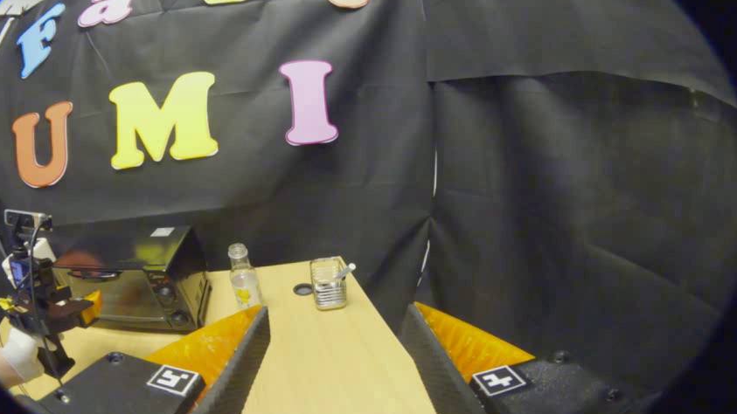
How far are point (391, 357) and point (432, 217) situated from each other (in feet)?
2.402

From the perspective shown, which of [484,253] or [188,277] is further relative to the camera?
[484,253]

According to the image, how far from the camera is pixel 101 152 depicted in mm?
548

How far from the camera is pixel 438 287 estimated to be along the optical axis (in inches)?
42.60

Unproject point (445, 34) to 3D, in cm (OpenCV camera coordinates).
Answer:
(29.1, -67.2, 77.8)

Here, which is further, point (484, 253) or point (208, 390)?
point (484, 253)

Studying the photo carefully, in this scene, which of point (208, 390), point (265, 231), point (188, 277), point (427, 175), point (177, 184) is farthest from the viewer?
point (427, 175)

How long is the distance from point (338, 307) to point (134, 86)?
920 millimetres

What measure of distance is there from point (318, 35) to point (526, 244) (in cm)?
97.4

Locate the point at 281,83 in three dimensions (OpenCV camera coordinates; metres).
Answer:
(-0.255, -0.432, 0.753)

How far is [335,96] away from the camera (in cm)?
81.9

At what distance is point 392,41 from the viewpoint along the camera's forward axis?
85.7 cm

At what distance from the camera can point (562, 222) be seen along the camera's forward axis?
0.575 meters

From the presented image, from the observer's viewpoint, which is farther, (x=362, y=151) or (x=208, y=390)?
(x=362, y=151)

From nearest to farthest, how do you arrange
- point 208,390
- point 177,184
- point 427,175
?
1. point 208,390
2. point 177,184
3. point 427,175

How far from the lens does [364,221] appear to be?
97.5cm

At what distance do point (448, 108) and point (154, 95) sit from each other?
0.961 metres

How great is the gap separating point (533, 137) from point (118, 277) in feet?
3.262

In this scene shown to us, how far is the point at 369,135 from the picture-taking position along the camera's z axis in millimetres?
909

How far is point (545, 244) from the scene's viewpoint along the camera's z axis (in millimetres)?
631

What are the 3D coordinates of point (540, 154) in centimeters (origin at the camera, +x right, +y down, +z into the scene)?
(44.5, -14.8, 60.9)

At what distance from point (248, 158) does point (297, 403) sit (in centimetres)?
72.2

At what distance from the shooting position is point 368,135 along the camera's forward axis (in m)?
0.908
